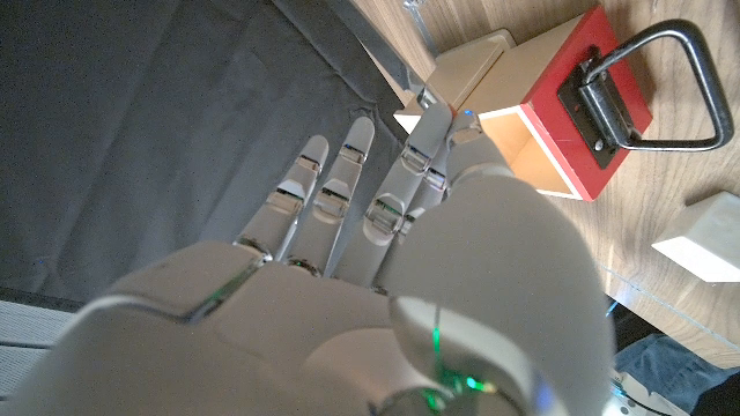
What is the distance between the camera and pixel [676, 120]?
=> Depth: 21.7 centimeters.
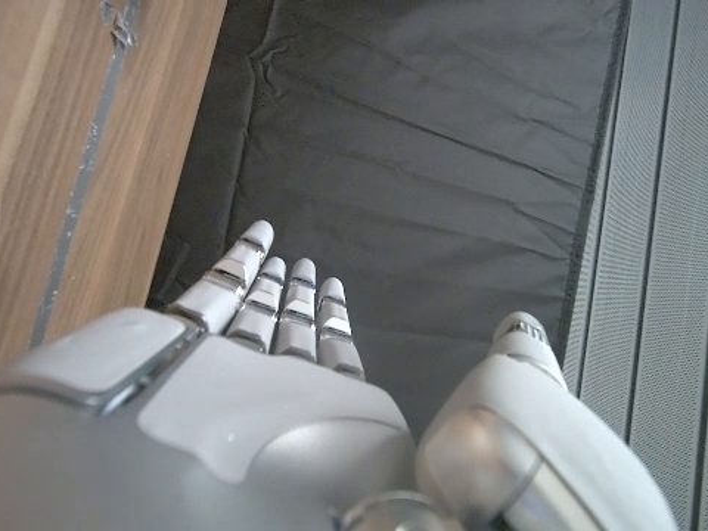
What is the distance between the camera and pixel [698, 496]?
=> Depth: 104.8 centimeters.
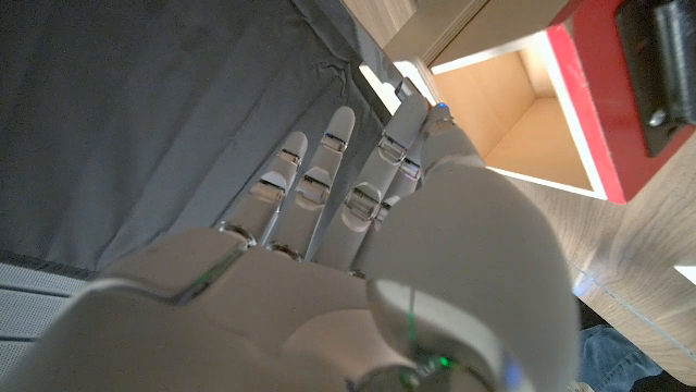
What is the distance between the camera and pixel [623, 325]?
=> Depth: 53.0 centimeters.
